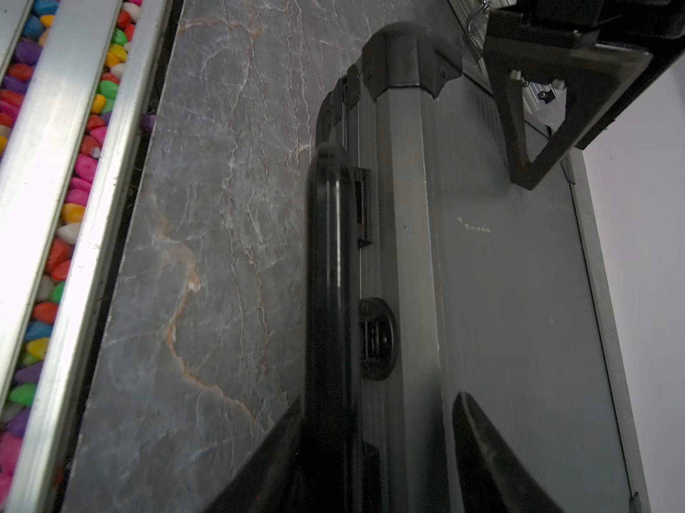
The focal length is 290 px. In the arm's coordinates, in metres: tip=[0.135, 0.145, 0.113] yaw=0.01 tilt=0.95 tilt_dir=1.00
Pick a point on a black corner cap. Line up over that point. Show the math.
Black corner cap: at (409, 57)
Where the gripper would land: (382, 413)
Gap right in the picture ≈ 0.000 m
Gap up in the picture ≈ 0.125 m
Picture right, in the arm's axes = (cos(yaw), sin(yaw)) = (cos(0.01), sin(0.01)) = (1.000, 0.010)
Picture up, in the arm's axes = (-sin(yaw), cos(yaw)) = (-0.010, 1.000)
Move = gap right * picture right + gap up * picture up = 0.000 * (1.000, 0.010) + 0.125 * (-0.010, 1.000) = (-0.001, 0.125) m
New position = tip + move = (0.135, 0.145) + (-0.001, 0.125) = (0.134, 0.270) m
Length of the move = sqrt((-0.001)^2 + 0.125^2) = 0.125 m
Lined up to begin with (within 0.02 m)? 0.125 >= 0.02, so no
